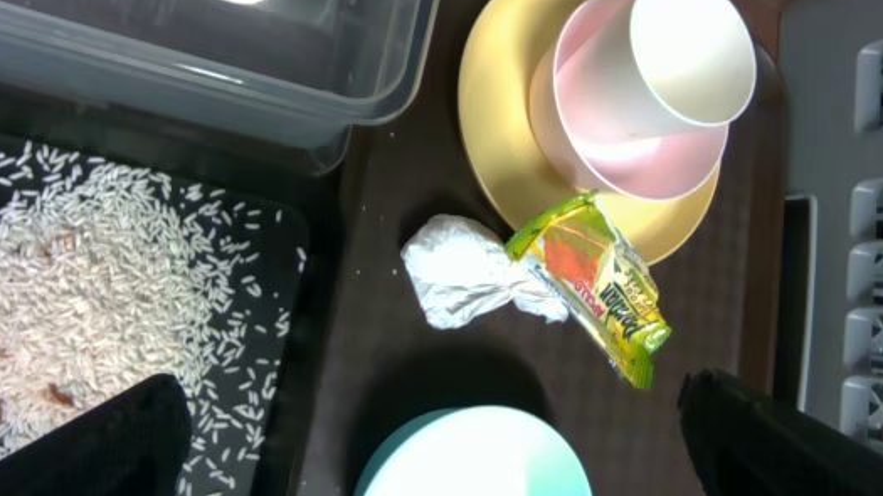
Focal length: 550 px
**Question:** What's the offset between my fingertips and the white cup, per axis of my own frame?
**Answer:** Right 10.9 centimeters, up 1.2 centimeters, forward 19.4 centimeters

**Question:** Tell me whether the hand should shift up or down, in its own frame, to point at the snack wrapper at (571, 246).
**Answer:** Down

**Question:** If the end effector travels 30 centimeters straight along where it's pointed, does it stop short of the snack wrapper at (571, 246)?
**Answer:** No

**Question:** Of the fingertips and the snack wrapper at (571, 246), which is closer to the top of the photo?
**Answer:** The snack wrapper at (571, 246)

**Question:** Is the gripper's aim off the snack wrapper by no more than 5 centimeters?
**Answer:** No

